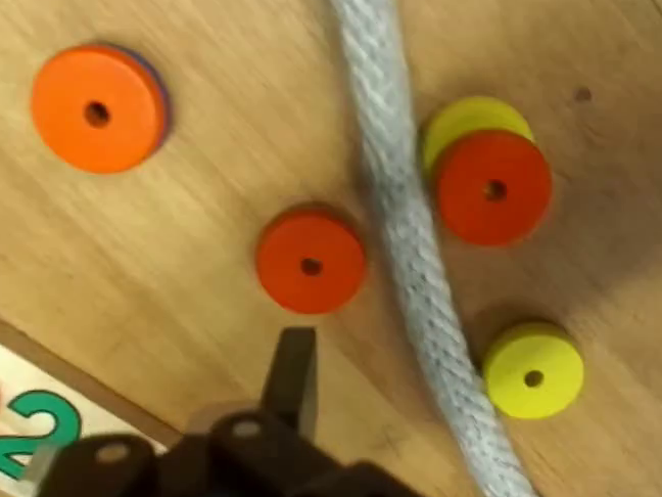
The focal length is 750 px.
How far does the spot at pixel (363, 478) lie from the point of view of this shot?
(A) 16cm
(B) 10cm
B
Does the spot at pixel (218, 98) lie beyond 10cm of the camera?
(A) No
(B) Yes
B
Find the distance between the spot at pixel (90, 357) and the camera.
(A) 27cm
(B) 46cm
A
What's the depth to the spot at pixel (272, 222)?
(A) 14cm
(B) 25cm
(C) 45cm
B
